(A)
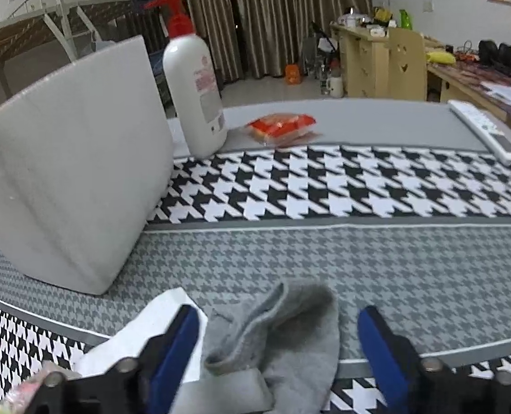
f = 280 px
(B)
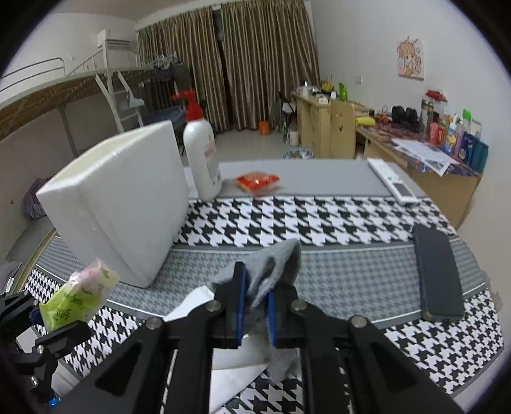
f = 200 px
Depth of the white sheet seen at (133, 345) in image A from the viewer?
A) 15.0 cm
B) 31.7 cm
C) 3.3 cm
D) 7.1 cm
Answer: A
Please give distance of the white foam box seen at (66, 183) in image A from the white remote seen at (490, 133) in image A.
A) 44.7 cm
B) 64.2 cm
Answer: A
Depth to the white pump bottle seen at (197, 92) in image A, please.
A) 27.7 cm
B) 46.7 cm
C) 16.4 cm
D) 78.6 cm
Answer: A
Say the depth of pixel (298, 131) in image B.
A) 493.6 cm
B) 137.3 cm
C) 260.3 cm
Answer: C
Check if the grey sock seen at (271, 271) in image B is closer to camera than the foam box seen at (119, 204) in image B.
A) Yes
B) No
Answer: A
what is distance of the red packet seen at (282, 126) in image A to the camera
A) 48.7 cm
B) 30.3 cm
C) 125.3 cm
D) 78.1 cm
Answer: B
